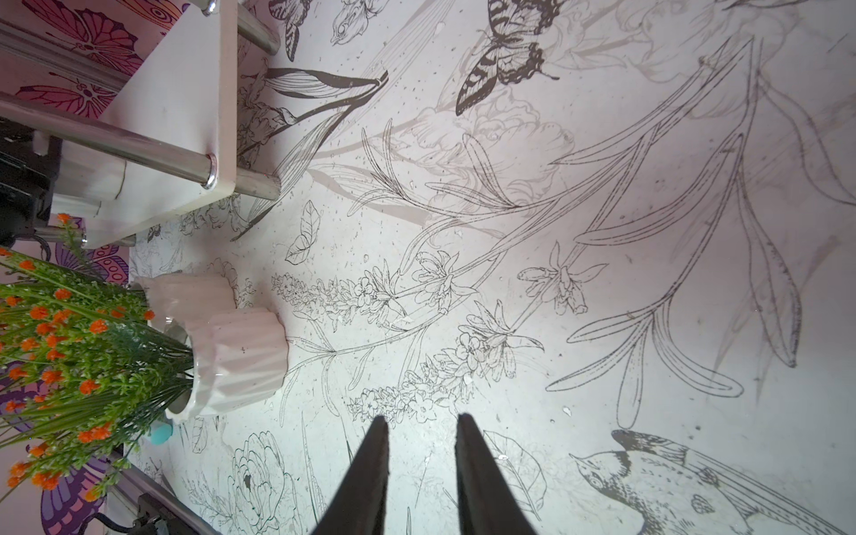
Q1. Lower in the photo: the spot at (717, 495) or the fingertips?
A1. The spot at (717, 495).

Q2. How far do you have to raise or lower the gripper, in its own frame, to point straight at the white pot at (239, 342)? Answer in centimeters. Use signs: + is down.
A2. 9.4

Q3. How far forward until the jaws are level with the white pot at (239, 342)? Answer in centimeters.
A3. 14.9

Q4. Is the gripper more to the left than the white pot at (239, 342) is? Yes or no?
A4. No.

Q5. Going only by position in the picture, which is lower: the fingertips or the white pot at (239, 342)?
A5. The fingertips.

